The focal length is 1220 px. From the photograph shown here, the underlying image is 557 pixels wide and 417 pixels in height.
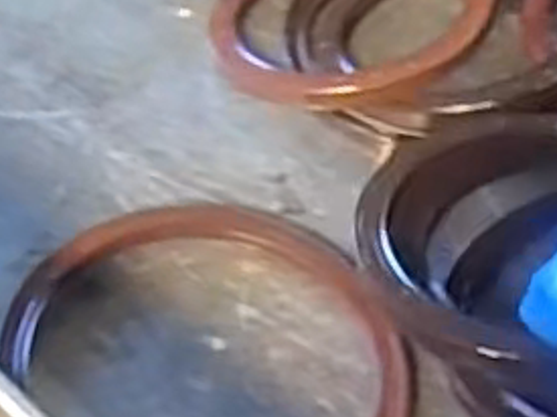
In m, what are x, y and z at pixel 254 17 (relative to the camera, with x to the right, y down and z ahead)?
(-0.014, -0.110, 0.703)

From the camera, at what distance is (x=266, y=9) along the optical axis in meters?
0.709

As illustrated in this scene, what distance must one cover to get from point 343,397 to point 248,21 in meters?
0.241

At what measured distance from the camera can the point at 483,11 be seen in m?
0.657

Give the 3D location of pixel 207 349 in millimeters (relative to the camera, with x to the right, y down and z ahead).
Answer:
(-34, 66, 577)

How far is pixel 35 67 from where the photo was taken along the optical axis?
0.675 m

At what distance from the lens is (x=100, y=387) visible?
55.0 centimetres

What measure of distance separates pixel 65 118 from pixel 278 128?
0.115m

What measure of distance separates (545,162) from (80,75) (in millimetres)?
256

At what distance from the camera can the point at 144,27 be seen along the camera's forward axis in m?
0.705

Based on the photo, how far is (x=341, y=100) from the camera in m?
0.639

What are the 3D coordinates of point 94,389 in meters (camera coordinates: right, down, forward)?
(-0.083, 0.082, 0.548)

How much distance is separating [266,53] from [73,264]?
17.2 cm

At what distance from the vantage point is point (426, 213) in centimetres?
58.1

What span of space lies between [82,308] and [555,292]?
0.762ft

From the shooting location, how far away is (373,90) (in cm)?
64.2

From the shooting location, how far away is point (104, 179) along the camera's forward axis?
0.636 metres
